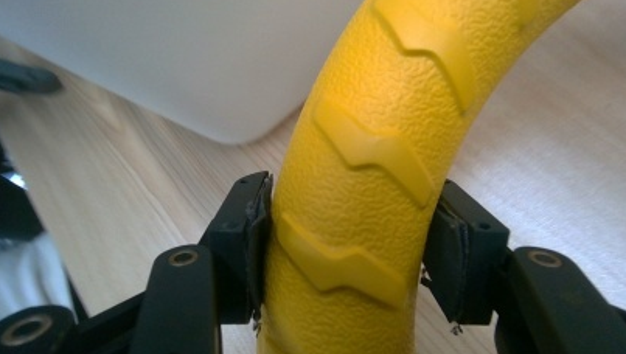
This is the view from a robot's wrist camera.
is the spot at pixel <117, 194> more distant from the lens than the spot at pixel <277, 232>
Yes.
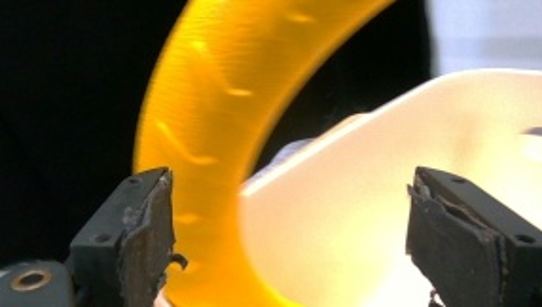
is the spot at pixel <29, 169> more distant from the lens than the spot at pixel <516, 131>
Yes.
